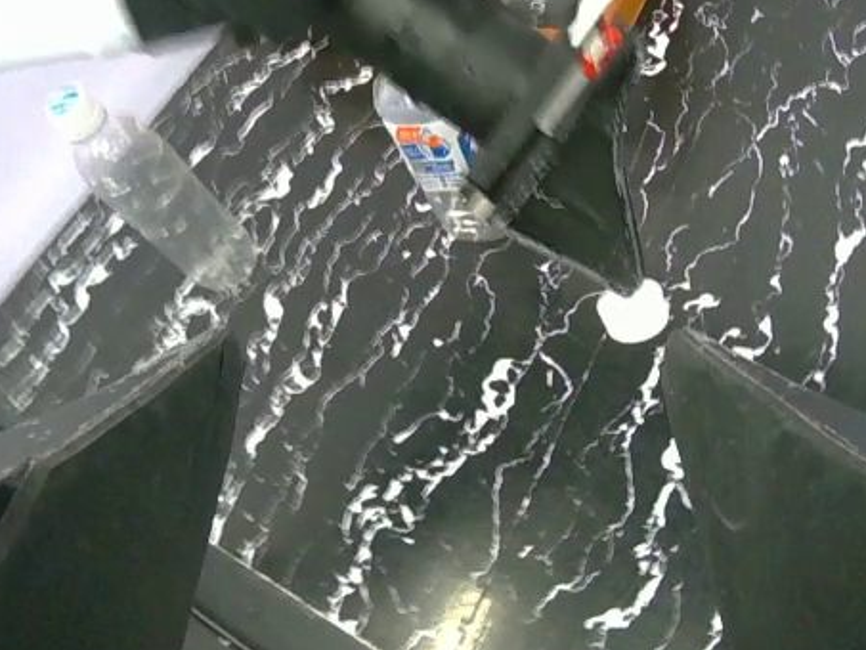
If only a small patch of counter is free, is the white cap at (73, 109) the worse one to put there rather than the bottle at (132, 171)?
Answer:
no
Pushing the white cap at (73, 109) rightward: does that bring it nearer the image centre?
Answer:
yes
